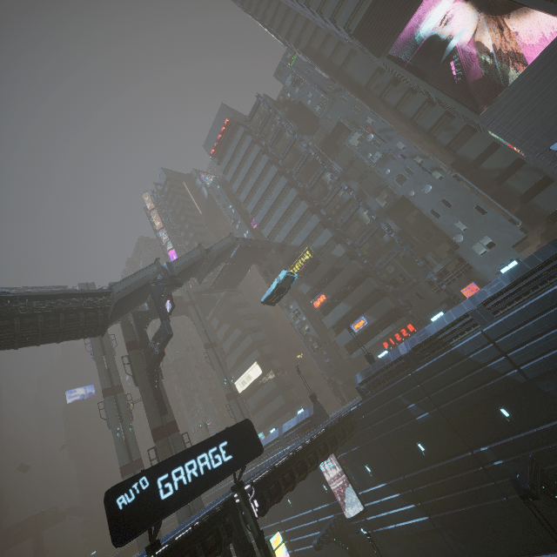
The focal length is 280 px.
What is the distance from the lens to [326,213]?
3900cm

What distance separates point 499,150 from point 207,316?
2176 inches

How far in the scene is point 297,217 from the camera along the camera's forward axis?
136ft

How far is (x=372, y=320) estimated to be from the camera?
111 ft

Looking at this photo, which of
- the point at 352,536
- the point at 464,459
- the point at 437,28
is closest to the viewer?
the point at 464,459

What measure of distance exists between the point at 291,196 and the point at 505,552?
40.7 m

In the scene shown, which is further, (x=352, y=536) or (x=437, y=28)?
(x=437, y=28)

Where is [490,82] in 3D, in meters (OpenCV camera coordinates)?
(31.84, -29.49, 41.84)

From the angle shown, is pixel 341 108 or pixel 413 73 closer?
pixel 341 108

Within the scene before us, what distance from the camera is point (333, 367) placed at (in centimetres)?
3897

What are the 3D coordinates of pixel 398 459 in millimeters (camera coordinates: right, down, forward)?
(9769, 14813, 22734)

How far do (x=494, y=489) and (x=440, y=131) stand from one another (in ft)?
114

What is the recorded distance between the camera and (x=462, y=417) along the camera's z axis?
19609 millimetres

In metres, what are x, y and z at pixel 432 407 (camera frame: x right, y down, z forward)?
(11.49, 9.61, 20.72)

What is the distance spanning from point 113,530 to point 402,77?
46.3 meters

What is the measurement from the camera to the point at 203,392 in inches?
2717

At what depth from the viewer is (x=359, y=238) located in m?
35.9

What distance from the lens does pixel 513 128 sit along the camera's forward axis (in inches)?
1012

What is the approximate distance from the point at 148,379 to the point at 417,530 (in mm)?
26193

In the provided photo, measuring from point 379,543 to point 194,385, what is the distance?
56575 millimetres

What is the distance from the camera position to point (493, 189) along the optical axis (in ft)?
104

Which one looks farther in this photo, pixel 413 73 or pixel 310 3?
pixel 413 73

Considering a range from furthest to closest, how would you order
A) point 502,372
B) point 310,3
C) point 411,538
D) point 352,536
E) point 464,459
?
point 310,3 → point 352,536 → point 411,538 → point 464,459 → point 502,372
